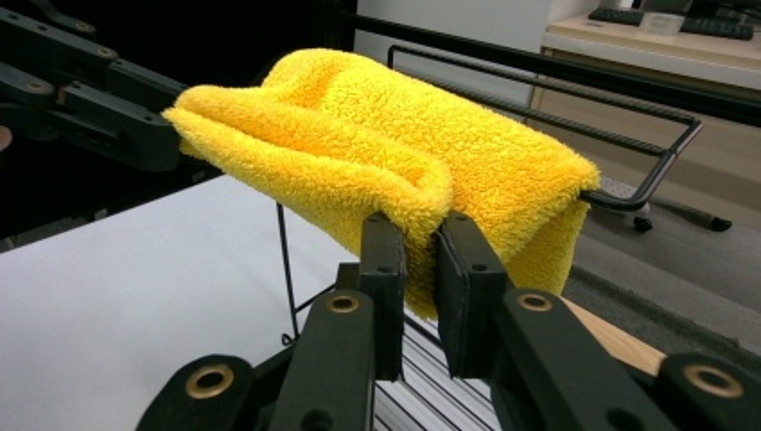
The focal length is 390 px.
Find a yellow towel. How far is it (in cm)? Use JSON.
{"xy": [356, 142], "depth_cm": 11.9}
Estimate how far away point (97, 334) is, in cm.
37.6
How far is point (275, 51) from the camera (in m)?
1.52
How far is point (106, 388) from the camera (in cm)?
33.4
